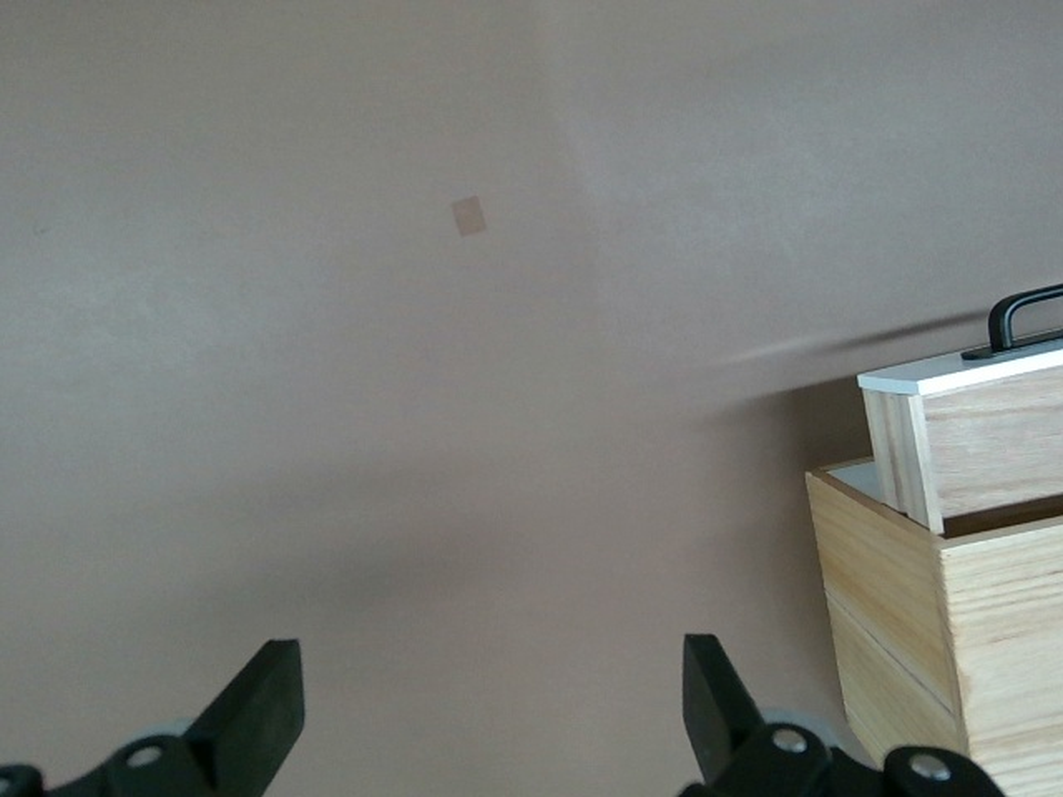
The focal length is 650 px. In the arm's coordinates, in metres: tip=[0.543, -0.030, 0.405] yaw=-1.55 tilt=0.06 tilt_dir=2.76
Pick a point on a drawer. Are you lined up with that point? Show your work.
Drawer: pixel (972, 435)
Where the gripper would land: (536, 409)
Gap right in the picture ≈ 0.306 m
Gap up in the picture ≈ -0.006 m
Picture right, in the arm's axes = (cos(yaw), sin(yaw)) = (cos(-1.55), sin(-1.55)) = (0.021, -1.000)
Picture up, in the arm's axes = (-sin(yaw), cos(yaw)) = (1.000, 0.021)
Move = gap right × picture right + gap up × picture up = 0.306 × (0.021, -1.000) + (-0.006) × (1.000, 0.021) = (0.000, -0.306) m
New position = tip + move = (0.543, -0.030) + (0.000, -0.306) = (0.543, -0.336) m
Length of the move = √(0.000² + (-0.306)²) = 0.306 m
Lined up (within 0.02 m)? 0.306 ≥ 0.02, so no
